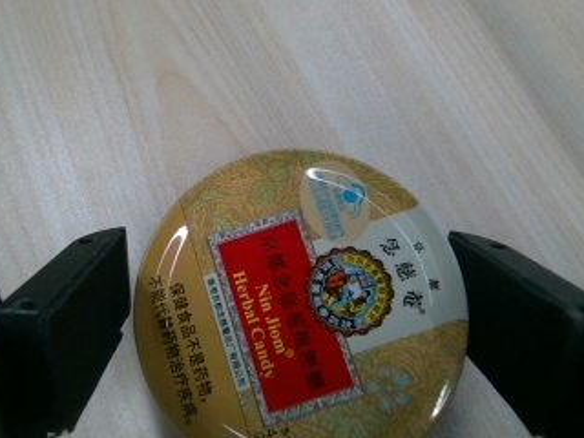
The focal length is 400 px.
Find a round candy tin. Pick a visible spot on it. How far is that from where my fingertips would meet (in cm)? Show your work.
Where the fingertips would meet: pixel (275, 241), depth ≈ 11.2 cm
Round candy tin: pixel (302, 309), depth ≈ 8.3 cm
Forward = object depth - fingertip depth = 8.3 - 11.2 = -2.9 cm
Right of the fingertips ≈ 0.3 cm
Down from the fingertips ≈ 1.2 cm
Straight-line distance = √(forward² + right² + down²) = √((-2.9)² + 0.3² + 1.2²) = 3.2 cm
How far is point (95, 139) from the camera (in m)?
0.117
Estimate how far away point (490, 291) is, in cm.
7.5
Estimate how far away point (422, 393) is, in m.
0.079
